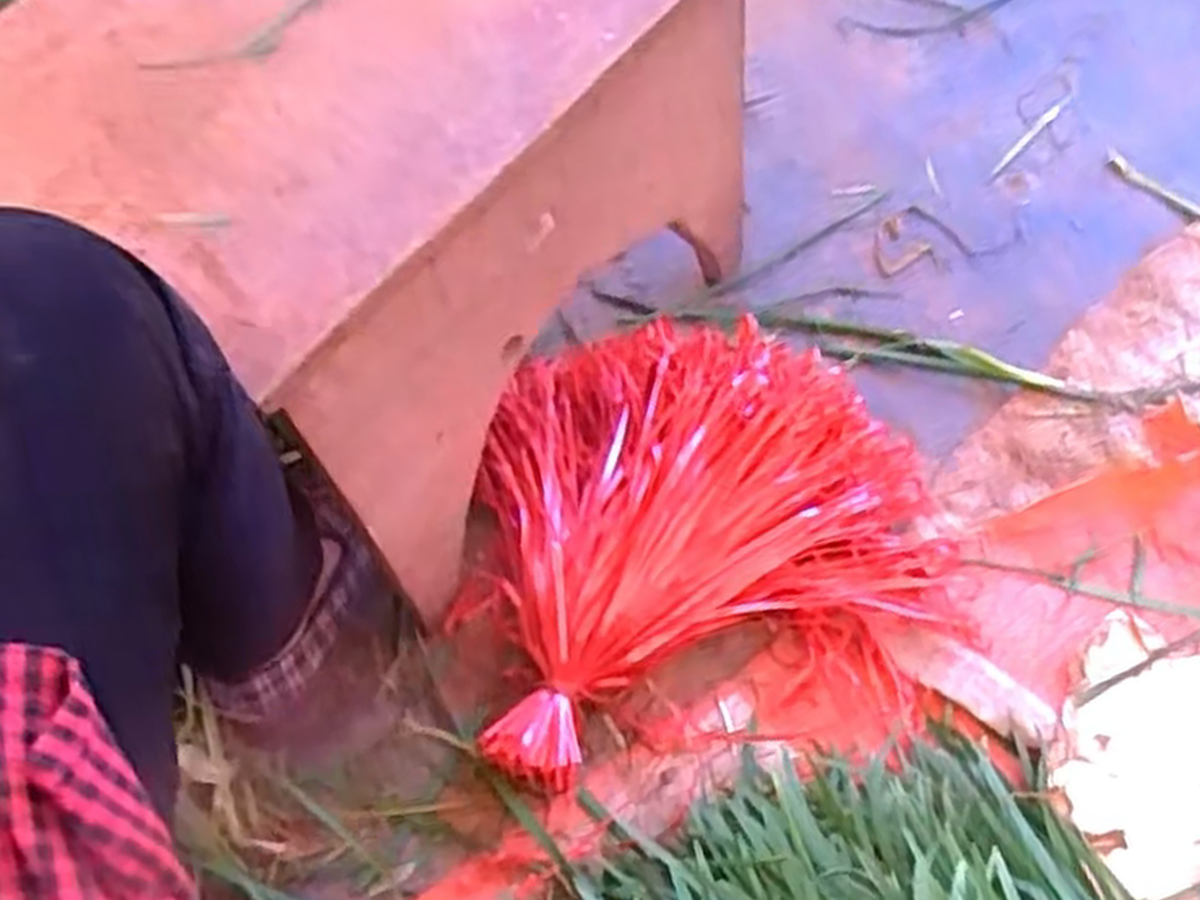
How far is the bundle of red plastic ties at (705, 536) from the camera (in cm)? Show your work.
Endpoints: (493, 552), (955, 555)
Physical size ≈ 33.2 cm
Size in pixels = √((955 − 493)² + (555 − 552)²) = 462 px
Focal length ≈ 1110 px
Distance from the camera = focal length × physical size / size in pixels = 1110 × 33.2 / 462 = 79.8 cm
